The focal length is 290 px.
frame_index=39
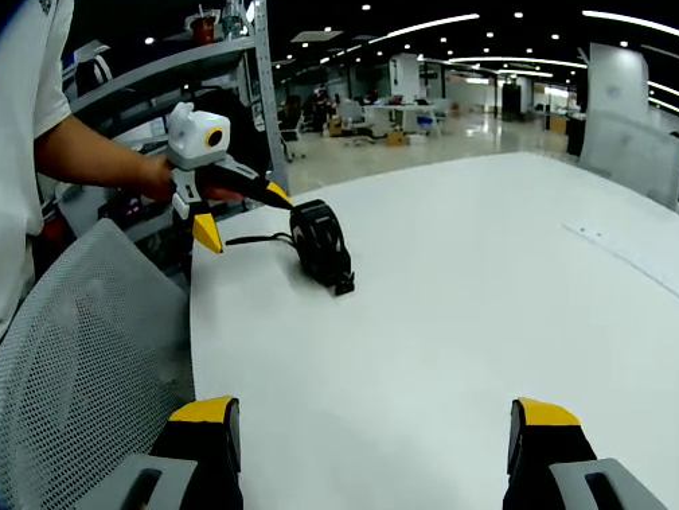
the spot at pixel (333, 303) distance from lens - 12.4 in
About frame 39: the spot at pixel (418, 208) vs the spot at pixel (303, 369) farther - The spot at pixel (418, 208)
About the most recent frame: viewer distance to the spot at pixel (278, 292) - 13.7 in
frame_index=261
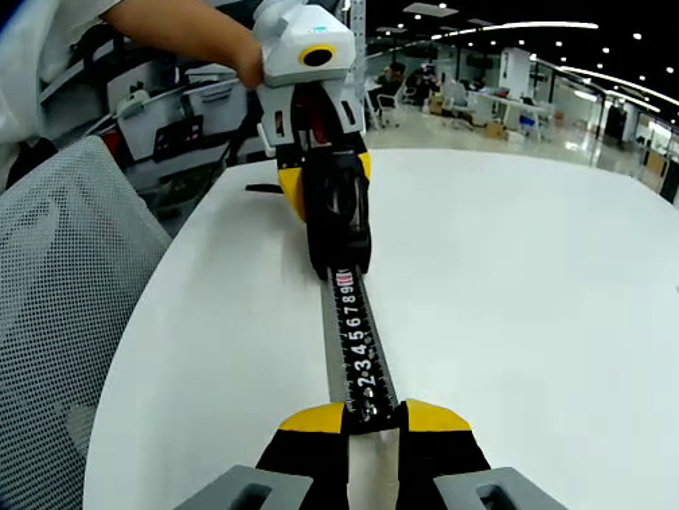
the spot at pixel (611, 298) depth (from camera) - 6.9 in
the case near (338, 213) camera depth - 8.0 in
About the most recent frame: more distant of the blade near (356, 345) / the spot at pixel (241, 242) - The spot at pixel (241, 242)
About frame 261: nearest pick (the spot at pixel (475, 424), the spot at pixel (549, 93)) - The spot at pixel (475, 424)
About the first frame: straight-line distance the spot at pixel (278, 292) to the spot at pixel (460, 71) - 257.4 in
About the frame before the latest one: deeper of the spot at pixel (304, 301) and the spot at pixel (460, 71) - The spot at pixel (460, 71)
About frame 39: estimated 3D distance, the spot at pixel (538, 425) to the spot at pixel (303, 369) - 8.0 in
